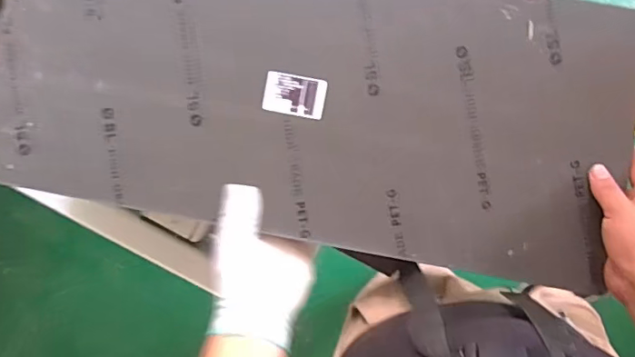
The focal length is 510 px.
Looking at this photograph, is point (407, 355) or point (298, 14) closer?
point (407, 355)

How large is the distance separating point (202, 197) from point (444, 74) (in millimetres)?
284

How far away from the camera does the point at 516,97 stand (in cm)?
49.6

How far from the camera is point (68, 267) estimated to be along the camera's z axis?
1409mm

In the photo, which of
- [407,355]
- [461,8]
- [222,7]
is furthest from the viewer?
[222,7]

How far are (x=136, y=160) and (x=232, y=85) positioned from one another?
13.0cm

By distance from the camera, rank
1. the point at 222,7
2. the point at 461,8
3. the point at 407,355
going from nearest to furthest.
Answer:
the point at 407,355
the point at 461,8
the point at 222,7

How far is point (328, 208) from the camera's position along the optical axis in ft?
1.790

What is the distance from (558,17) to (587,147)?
13.6 cm

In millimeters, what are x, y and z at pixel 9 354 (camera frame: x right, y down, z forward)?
(-946, 546, 1830)

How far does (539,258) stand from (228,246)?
313mm

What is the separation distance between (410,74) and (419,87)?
17 mm

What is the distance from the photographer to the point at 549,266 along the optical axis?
0.494 metres

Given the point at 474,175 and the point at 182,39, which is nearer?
the point at 474,175

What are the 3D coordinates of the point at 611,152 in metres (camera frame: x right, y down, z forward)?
(0.297, -0.026, 0.473)

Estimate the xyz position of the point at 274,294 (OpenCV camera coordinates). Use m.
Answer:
(-0.040, 0.116, 0.538)

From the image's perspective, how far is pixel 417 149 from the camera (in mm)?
521

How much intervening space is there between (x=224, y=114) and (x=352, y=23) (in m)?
0.166

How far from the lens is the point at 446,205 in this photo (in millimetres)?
517

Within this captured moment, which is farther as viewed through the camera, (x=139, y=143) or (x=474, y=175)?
(x=139, y=143)

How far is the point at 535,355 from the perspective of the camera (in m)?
0.382

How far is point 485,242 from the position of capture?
1.665ft

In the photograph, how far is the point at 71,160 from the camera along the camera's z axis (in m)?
0.593
